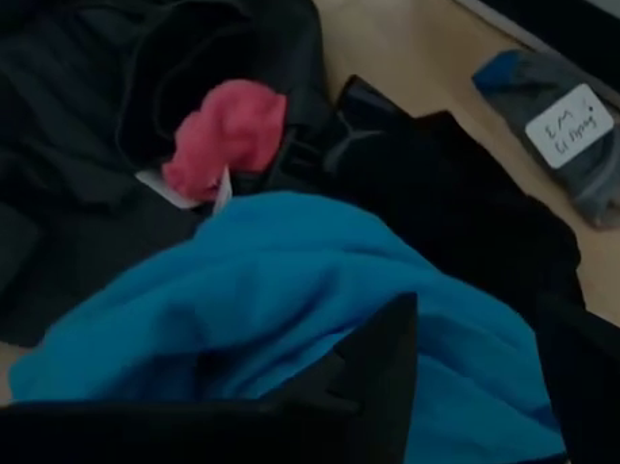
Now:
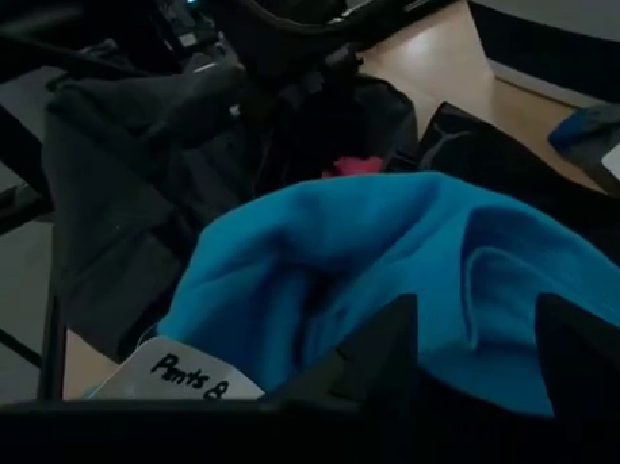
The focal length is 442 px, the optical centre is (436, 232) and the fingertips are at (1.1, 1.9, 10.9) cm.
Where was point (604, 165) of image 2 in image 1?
[527, 135]
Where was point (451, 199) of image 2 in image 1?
[358, 283]
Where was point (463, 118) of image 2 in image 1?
[376, 107]
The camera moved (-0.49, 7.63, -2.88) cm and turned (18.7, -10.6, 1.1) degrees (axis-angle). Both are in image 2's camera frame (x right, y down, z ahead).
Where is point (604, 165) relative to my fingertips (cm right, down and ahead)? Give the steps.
Match in image 1: (527, 135)
Lens distortion: small
Corrected for the turn = (527, 135) rotated by (-18.7, 10.6, -1.1) degrees = (614, 277)
Shift in y = 277 - 165 = 112 px
Pixels from centre = 277 - 232 = 45 px
Depth = (focal length * move down - pixels from centre * move ahead) / shift = (442 * 7.63 - 45 * (-2.88)) / 112 = (3372.46 - (-129.6)) / 112 = 3502.06 / 112 = 31.3 cm
Right of the camera = (x - centre x) * depth / focal length = (604 - 436) * 31.3 / 442 = 11.9 cm
Down from the camera = (y - centre y) * depth / focal length = (165 - 232) * 31.3 / 442 = -4.7 cm
From the fingertips = (right, down, depth) - fingertips = (11.9, -4.7, 31.3) - (1.1, 1.9, 10.9) = (10.8, -6.6, 20.4) cm
Between the fingers? no
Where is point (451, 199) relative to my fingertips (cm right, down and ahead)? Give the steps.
Match in image 1: (358, 283)
Lens distortion: small
Corrected for the turn = (358, 283) rotated by (-18.7, 10.6, -1.1) degrees = (440, 440)
Shift in y = 440 - 199 = 241 px
Pixels from centre = 440 - 232 = 208 px
Depth = (focal length * move down - pixels from centre * move ahead) / shift = (442 * 7.63 - 208 * (-2.88)) / 241 = (3372.46 - (-599.04)) / 241 = 3971.5 / 241 = 16.5 cm
Right of the camera = (x - centre x) * depth / focal length = (451 - 436) * 16.5 / 442 = 0.6 cm
Down from the camera = (y - centre y) * depth / focal length = (199 - 232) * 16.5 / 442 = -1.2 cm
From the fingertips = (right, down, depth) - fingertips = (0.6, -1.2, 16.5) - (1.1, 1.9, 10.9) = (-0.5, -3.1, 5.6) cm
Between the fingers? no
